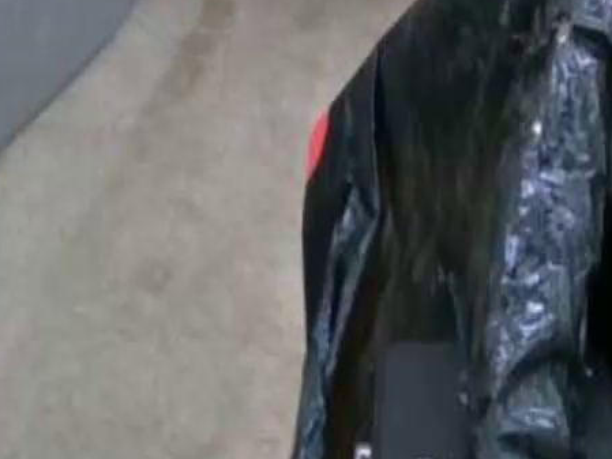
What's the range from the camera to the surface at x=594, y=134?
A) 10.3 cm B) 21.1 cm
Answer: A)
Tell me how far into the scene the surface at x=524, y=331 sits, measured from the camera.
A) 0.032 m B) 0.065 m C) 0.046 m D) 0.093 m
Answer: D)
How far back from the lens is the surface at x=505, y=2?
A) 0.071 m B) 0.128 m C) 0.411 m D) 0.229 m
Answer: B)
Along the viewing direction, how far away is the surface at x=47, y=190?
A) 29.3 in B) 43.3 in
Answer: A)
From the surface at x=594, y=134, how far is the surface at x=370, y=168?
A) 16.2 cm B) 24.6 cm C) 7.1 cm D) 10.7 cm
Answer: C)
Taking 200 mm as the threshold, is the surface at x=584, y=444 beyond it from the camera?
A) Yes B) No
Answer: B)
